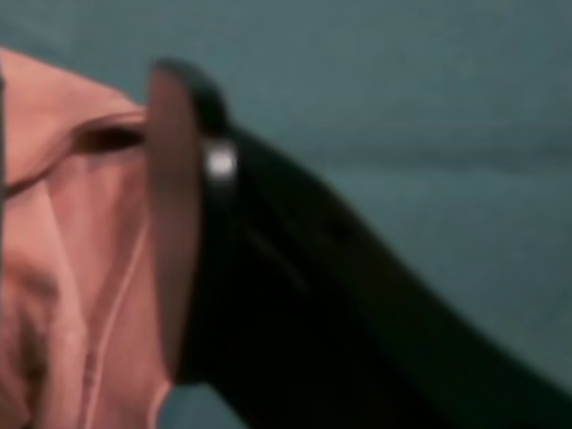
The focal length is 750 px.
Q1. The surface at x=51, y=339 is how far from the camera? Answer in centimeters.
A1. ~17.9 cm

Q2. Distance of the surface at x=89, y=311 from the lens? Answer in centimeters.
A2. ~18.4 cm

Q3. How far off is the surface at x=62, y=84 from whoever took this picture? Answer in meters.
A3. ~0.189 m

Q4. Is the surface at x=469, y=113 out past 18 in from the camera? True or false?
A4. False

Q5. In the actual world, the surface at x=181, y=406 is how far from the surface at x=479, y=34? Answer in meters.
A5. ~0.111 m

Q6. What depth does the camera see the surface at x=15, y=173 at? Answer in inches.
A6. ~7.2 in

